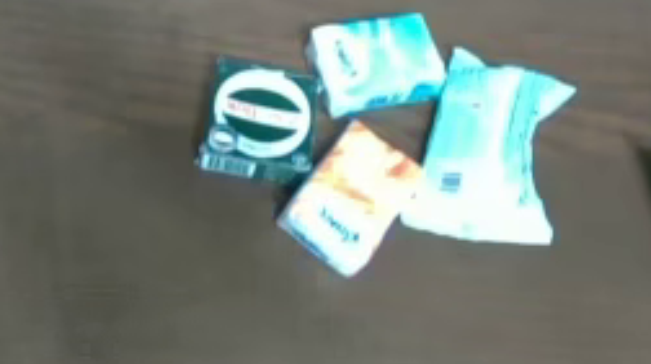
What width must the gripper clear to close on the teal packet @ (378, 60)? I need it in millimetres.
about 73 millimetres
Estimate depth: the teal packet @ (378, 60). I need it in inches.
about 19.5 inches
